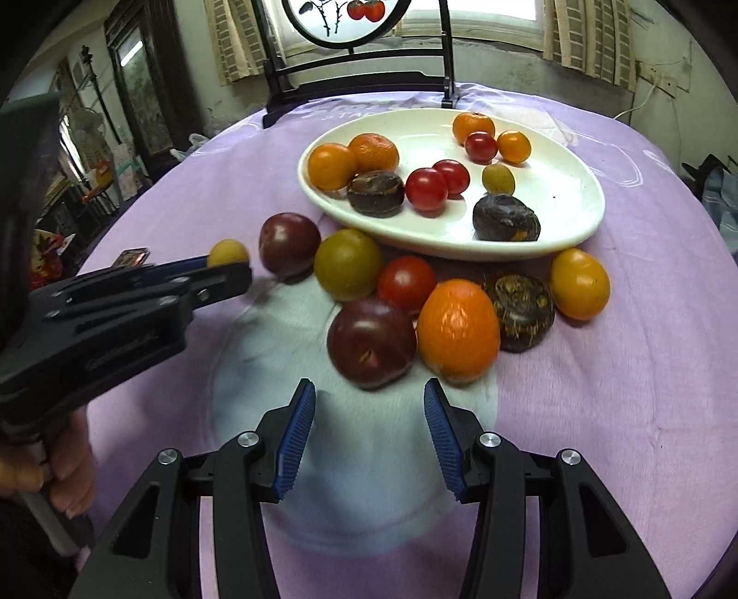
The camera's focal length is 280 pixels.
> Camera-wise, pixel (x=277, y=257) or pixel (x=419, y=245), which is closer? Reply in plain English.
Closer: pixel (x=419, y=245)
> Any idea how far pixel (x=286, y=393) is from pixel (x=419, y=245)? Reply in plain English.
My estimate is 9.9 cm.
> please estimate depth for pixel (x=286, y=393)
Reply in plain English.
13.4 cm, roughly.
